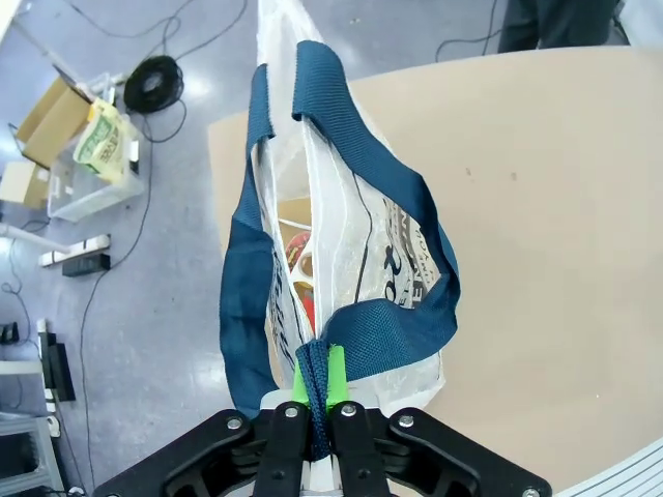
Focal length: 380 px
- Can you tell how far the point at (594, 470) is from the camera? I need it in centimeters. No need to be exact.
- Around 35 cm.
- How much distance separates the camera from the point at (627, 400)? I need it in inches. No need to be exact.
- Around 14 in.
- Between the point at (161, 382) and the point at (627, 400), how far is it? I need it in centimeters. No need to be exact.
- Around 162 cm.
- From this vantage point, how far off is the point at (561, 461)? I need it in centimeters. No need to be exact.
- Around 36 cm.
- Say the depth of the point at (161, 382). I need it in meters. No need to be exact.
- Around 1.47 m.
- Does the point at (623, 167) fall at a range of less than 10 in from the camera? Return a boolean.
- False
